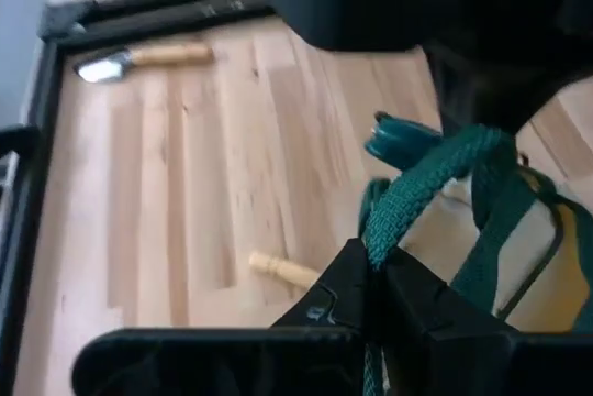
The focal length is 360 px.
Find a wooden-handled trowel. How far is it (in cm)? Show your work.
Position in the image: (101, 69)
Edges: (78, 73), (209, 46)
Apparent size = sqrt((209 - 78)^2 + (73 - 46)^2) = 134 px
Physical size: about 16.4 cm
Depth = focal length * physical size / apparent size = 360 * 16.4 / 134 = 44.1 cm
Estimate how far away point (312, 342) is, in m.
0.035
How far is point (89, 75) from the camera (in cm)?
42.3
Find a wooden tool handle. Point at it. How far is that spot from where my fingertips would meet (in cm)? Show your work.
Where the fingertips would meet: at (369, 263), depth: about 11.0 cm
Wooden tool handle: at (189, 53), depth: about 41.9 cm
Ahead = object depth - fingertip depth = 41.9 - 11.0 = 30.9 cm
Right of the fingertips: about -18.5 cm
Down from the fingertips: about -19.4 cm
Distance = sqrt(ahead^2 + right^2 + down^2) = sqrt(30.9^2 + (-18.5)^2 + (-19.4)^2) = 40.9 cm
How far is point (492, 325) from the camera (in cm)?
6.0
